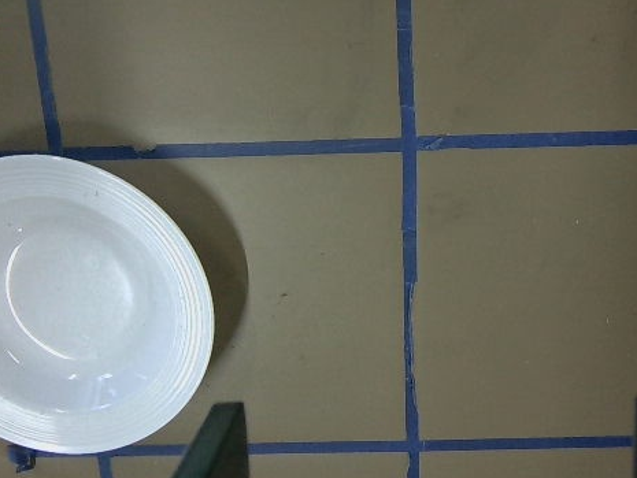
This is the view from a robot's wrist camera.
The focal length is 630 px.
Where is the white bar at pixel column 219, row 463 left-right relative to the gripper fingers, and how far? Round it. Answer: I can't tell, because I don't see any white bar.
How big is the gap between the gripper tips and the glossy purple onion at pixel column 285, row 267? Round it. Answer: I can't see the glossy purple onion here.
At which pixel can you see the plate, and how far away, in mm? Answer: column 65, row 302, 459mm
